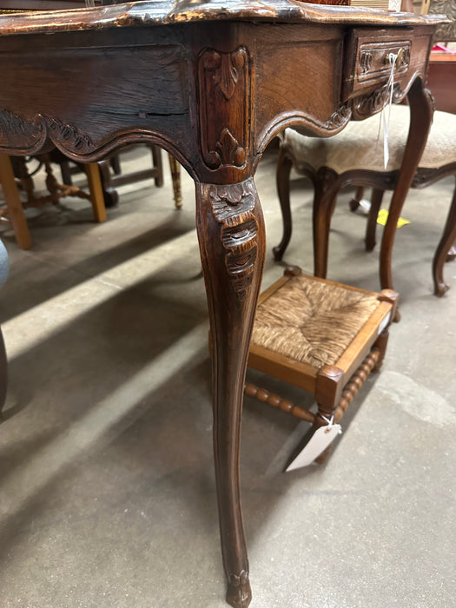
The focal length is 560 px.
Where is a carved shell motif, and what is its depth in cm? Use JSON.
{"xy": [237, 230], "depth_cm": 62.5}
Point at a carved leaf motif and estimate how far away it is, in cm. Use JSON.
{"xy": [224, 107], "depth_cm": 58.2}
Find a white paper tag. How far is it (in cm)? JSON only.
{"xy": [315, 446], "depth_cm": 98.6}
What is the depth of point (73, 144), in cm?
70.6
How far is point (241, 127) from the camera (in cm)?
59.9
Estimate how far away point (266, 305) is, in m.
1.173
